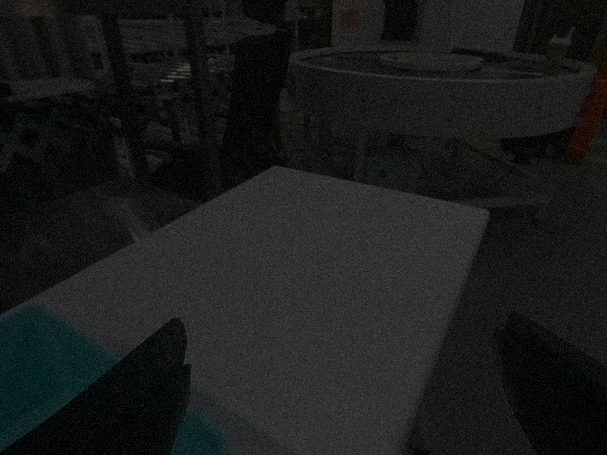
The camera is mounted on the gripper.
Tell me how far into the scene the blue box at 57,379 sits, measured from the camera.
Roughly 360 mm
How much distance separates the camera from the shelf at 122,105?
Roughly 1307 mm
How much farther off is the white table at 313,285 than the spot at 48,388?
Roughly 165 mm
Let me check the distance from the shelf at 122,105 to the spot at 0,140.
Roughly 394 mm
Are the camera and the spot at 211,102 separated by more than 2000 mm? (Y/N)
N
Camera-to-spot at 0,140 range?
Roughly 1239 mm
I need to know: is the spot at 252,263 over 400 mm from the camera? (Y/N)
Y
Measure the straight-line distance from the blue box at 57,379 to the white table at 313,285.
Roughly 301 mm
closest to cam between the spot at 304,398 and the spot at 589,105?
The spot at 304,398
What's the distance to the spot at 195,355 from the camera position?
Roughly 414 mm
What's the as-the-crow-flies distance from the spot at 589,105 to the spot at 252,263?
Roughly 2014 mm
